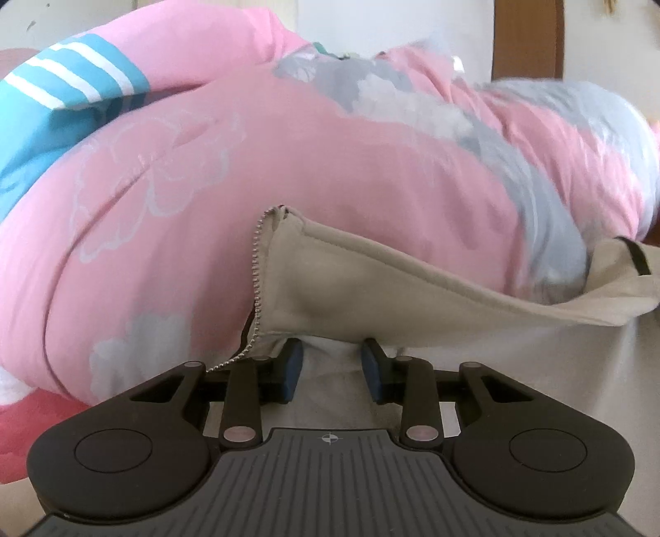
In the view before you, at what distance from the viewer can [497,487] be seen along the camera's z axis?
44 mm

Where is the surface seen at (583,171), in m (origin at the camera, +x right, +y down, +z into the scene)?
(0.287, -0.116, 0.249)

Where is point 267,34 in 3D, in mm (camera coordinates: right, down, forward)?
(-80, -298, 297)

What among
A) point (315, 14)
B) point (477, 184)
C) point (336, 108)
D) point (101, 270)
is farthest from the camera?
point (315, 14)

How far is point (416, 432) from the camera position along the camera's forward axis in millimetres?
63

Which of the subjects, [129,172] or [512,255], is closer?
[129,172]

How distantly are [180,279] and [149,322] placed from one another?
1.12 inches

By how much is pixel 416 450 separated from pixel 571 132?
0.397m

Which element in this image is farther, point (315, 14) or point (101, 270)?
point (315, 14)

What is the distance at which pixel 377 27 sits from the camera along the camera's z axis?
1703 millimetres

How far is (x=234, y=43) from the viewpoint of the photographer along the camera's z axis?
250mm

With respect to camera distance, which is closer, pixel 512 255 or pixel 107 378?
pixel 107 378

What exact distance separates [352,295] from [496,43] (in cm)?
276.7

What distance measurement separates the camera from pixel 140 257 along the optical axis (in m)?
0.138

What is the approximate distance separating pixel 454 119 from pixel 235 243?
0.724 ft

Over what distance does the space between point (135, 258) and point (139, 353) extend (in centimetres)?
5.1

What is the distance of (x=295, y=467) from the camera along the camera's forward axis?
53 millimetres

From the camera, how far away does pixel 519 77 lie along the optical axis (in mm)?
1612

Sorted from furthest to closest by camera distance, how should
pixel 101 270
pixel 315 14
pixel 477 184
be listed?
pixel 315 14 > pixel 477 184 > pixel 101 270

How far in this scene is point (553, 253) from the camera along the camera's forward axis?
0.198 meters

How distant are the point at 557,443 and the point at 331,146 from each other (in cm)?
19.0

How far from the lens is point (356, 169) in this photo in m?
0.179

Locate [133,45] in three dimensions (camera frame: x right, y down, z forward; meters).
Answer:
(-0.161, -0.186, 0.161)
